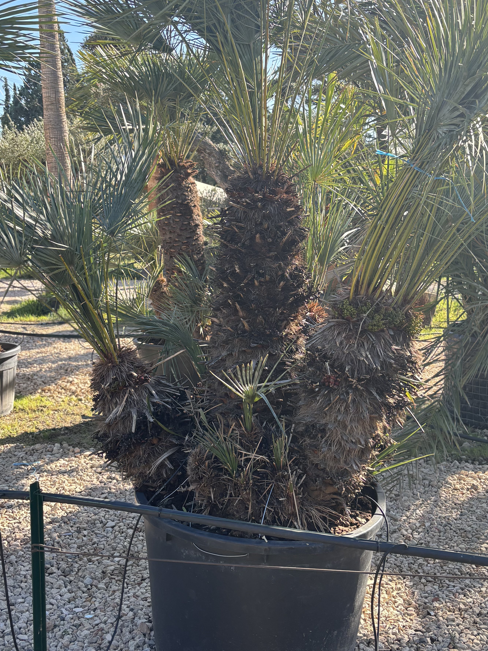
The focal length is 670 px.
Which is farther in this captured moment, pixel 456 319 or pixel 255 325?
pixel 456 319

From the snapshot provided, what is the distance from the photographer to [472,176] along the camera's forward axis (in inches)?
90.4

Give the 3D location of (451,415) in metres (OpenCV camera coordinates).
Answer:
(1.67, 0.72, 5.30)

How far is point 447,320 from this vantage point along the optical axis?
4.81 metres

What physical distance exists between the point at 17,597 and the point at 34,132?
16.5 meters

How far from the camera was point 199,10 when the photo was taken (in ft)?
9.10

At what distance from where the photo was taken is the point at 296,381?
8.28 ft

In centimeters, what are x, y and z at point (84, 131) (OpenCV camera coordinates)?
(-161, -196, 680)

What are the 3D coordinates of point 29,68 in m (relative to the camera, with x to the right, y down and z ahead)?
(-1.40, -1.69, 4.41)

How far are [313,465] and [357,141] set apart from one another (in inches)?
66.9

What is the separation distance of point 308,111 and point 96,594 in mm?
2486

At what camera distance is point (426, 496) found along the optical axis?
444cm

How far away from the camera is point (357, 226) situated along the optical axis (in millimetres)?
3966

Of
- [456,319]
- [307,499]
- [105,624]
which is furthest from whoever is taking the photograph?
[456,319]

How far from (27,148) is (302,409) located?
6216 millimetres

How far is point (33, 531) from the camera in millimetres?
2101

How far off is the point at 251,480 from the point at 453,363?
283cm

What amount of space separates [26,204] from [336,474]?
5.20 feet

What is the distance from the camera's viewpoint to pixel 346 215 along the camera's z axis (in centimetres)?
373

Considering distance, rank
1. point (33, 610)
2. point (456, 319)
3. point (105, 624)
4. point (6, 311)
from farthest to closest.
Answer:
point (6, 311), point (456, 319), point (105, 624), point (33, 610)

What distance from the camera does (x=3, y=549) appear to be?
11.1 ft

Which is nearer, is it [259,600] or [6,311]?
[259,600]

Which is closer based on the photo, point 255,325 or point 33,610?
point 33,610
